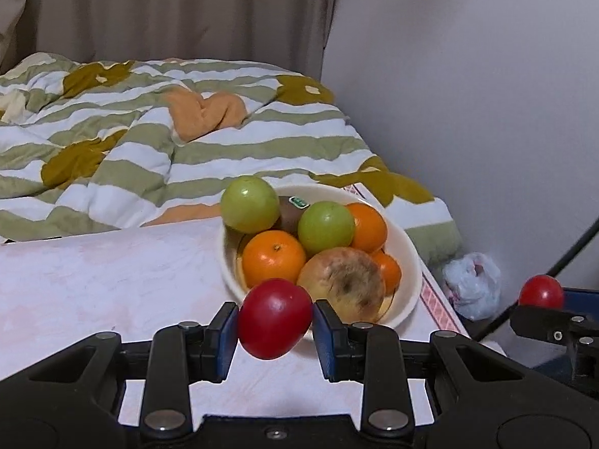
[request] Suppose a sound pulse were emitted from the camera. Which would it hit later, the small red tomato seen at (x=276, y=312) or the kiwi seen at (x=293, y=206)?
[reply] the kiwi
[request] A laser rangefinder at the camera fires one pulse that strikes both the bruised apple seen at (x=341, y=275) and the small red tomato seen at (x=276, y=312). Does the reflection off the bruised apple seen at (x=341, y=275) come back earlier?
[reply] no
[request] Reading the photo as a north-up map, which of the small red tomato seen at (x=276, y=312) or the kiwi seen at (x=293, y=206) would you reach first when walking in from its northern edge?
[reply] the kiwi
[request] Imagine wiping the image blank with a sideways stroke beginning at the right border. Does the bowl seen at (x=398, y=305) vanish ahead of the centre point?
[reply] yes
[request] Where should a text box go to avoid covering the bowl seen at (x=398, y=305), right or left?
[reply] left
